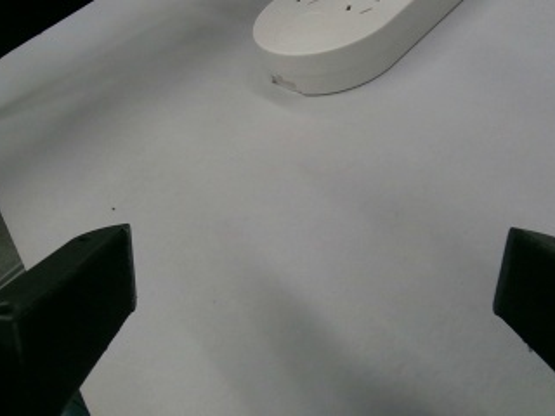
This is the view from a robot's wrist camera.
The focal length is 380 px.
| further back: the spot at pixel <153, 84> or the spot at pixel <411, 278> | The spot at pixel <153, 84>. |
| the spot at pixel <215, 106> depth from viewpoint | 10.5 inches. |
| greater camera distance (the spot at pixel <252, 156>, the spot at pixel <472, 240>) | The spot at pixel <252, 156>. |
